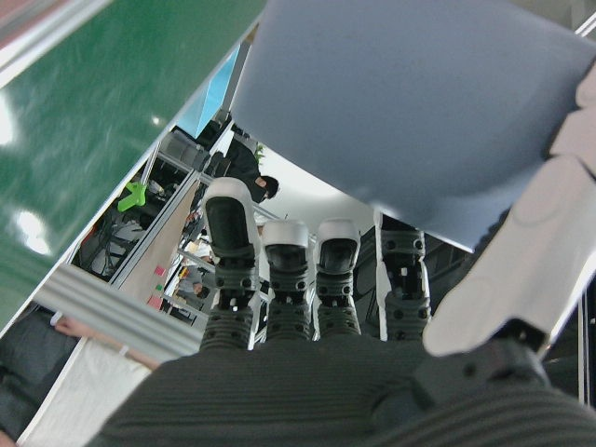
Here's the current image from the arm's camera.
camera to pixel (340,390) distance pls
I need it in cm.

8 cm

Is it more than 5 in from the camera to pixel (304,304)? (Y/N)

Y

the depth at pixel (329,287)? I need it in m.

0.20 m

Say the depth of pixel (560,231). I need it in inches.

3 in

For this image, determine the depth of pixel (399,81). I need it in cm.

11 cm

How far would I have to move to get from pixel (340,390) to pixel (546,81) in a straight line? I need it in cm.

9 cm

